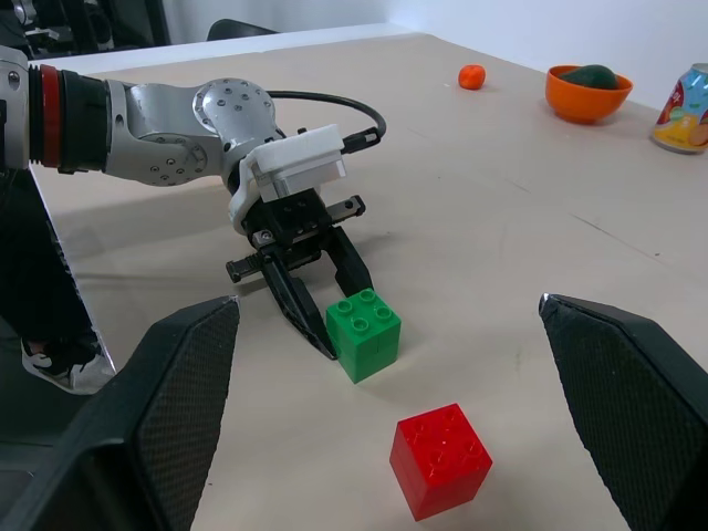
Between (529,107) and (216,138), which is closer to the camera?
(216,138)

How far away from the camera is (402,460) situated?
19.3 cm

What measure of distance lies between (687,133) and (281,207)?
0.511 metres

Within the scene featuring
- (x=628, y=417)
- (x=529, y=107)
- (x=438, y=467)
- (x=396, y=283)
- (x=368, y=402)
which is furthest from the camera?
(x=529, y=107)

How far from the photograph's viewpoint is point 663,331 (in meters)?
0.073

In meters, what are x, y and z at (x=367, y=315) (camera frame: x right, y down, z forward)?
(0.009, 0.029, 0.240)

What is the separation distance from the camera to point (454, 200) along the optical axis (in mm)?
399

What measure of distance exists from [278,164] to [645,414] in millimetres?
188

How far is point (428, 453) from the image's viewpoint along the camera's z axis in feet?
0.590

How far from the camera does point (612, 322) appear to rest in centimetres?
7.7

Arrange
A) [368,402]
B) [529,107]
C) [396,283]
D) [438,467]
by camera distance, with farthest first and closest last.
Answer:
[529,107] → [396,283] → [368,402] → [438,467]

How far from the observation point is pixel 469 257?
33.2cm

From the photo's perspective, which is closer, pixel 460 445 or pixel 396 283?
pixel 460 445

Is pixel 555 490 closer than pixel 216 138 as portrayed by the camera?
Yes

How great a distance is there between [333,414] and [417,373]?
5.3 cm

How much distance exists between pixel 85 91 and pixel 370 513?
0.898 ft

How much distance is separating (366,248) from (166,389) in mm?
278

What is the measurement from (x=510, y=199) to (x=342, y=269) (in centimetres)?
20.0

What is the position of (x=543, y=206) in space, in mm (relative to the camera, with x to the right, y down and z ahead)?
(175, -51, 397)

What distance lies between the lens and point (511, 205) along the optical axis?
1.303ft

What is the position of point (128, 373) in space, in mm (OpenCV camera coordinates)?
(-33, 16, 64)

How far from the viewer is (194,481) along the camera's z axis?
0.071 m

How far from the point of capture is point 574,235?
0.362 m
